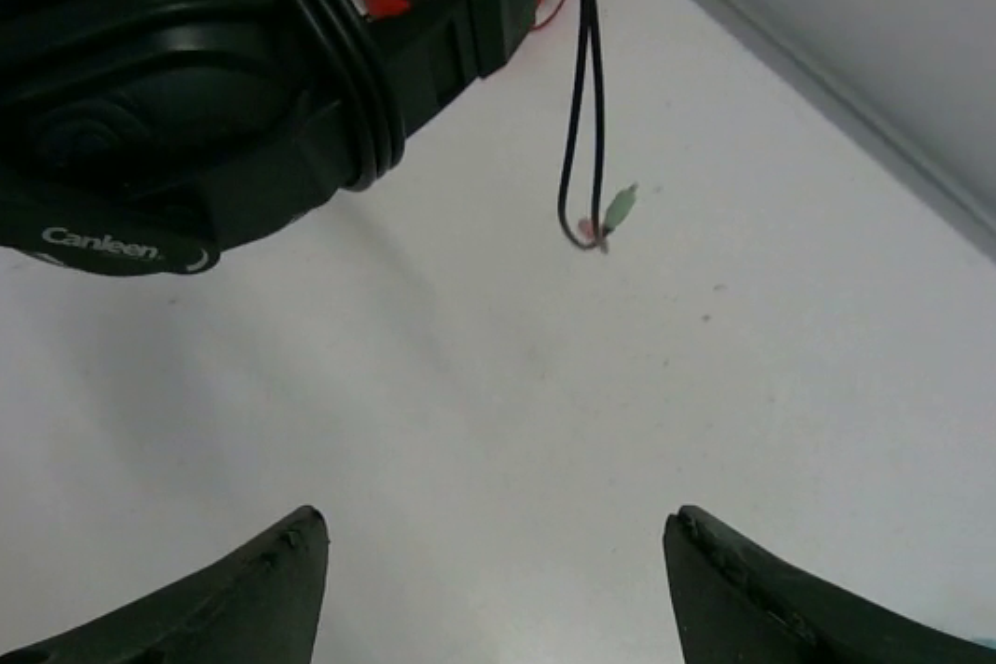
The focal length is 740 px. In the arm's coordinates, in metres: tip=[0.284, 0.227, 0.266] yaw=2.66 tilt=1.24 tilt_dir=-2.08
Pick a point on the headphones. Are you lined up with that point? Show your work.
Headphones: at (116, 114)
Going straight down, the gripper lands at: (462, 645)
Gap right in the picture ≈ -0.075 m
Gap up in the picture ≈ 0.070 m
Picture right, in the arm's axes = (cos(yaw), sin(yaw)) = (cos(2.66), sin(2.66)) = (-0.886, 0.463)
Picture up, in the arm's axes = (-sin(yaw), cos(yaw)) = (-0.463, -0.886)
Move = gap right × picture right + gap up × picture up = -0.075 × (-0.886, 0.463) + 0.070 × (-0.463, -0.886) = (0.034, -0.097) m
Target = tip + move = (0.284, 0.227) + (0.034, -0.097) = (0.318, 0.130) m
Distance to move = √(0.034² + (-0.097)²) = 0.103 m
Lined up (within 0.02 m)? 0.103 ≥ 0.02, so no
